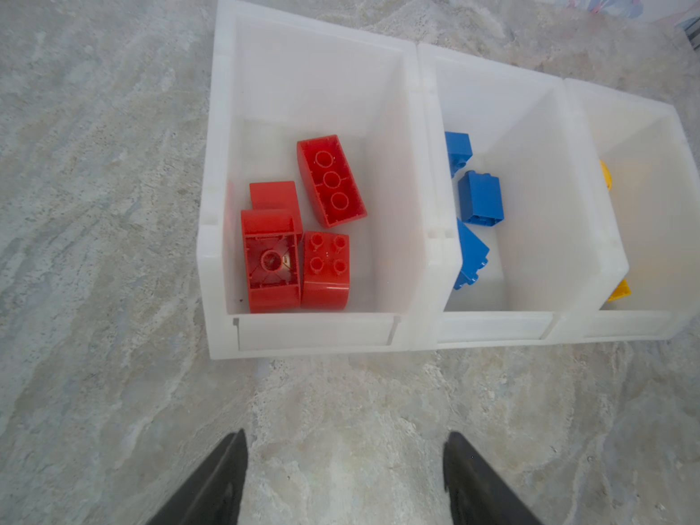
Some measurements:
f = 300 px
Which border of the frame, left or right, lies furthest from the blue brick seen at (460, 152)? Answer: left
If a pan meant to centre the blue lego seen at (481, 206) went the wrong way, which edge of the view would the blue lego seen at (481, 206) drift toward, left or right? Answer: right
